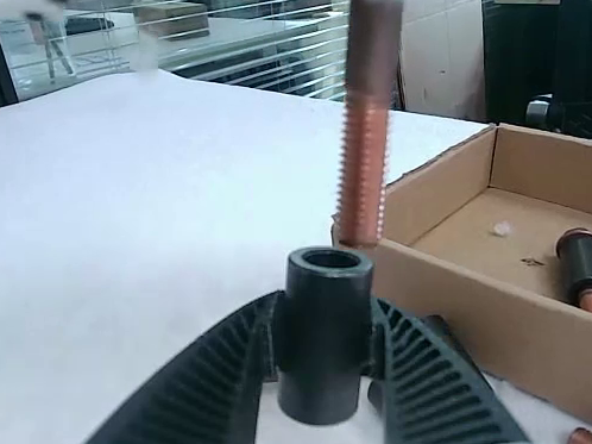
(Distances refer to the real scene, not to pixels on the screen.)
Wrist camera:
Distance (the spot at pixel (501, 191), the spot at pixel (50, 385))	28.1 cm
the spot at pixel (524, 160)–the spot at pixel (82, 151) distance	39.3 cm
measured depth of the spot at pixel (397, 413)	9.1 cm
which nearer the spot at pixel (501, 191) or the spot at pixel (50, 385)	the spot at pixel (50, 385)
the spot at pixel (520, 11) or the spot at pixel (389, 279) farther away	the spot at pixel (520, 11)
